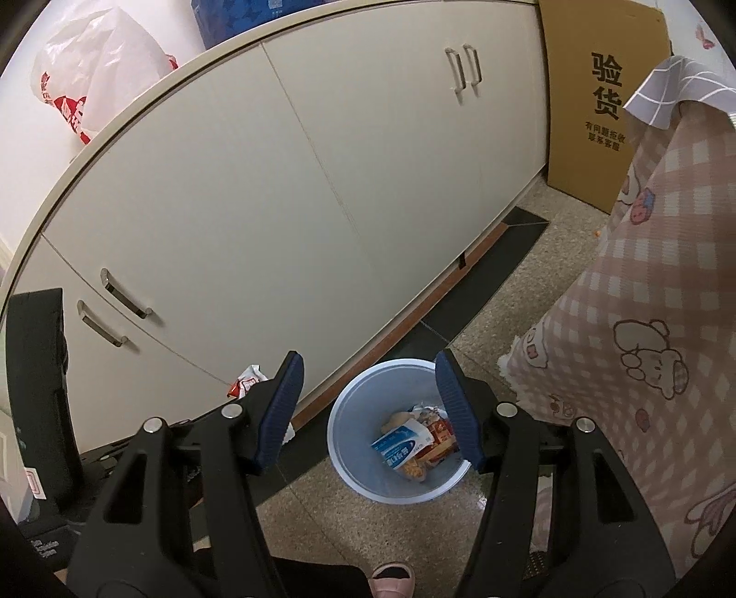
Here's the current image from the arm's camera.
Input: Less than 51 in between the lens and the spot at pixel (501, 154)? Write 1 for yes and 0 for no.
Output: 1
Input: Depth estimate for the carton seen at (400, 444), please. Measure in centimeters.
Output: ~55.5 cm
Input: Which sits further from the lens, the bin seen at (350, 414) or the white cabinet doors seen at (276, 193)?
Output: the bin
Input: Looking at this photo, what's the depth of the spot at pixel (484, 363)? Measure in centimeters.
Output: ~66.6 cm
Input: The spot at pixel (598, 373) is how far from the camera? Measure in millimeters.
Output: ~170 mm
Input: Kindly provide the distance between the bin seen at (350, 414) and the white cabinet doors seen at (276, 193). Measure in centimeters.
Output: ~39.5 cm
